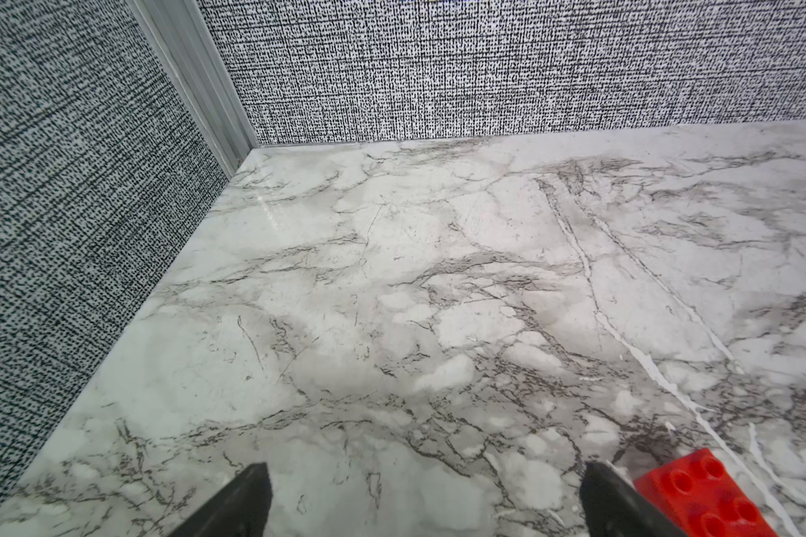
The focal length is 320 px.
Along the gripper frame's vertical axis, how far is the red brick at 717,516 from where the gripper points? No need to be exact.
47 mm down
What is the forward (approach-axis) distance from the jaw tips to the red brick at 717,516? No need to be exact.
17 mm
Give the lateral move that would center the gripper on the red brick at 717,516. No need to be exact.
122 mm to the right
